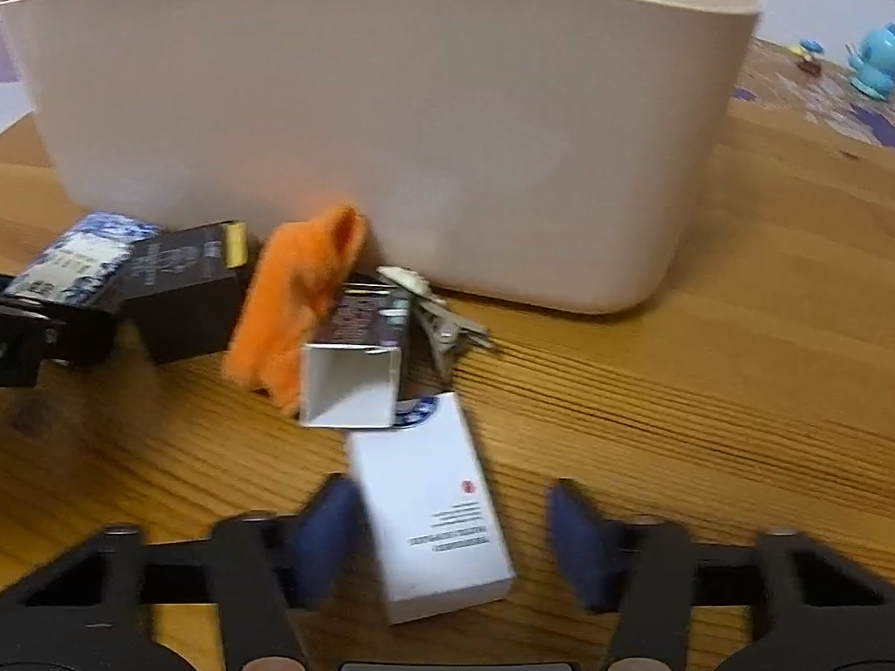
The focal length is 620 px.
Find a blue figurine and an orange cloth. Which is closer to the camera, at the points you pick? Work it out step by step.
Blue figurine: at (877, 63), depth ≈ 41.7 cm
Orange cloth: at (304, 263), depth ≈ 18.2 cm
Compare the depths: 18.2 < 41.7
Closer: orange cloth
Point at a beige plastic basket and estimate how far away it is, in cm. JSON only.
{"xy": [512, 82], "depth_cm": 15.1}
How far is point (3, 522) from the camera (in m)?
0.156
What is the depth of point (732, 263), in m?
0.255
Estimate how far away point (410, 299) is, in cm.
19.8
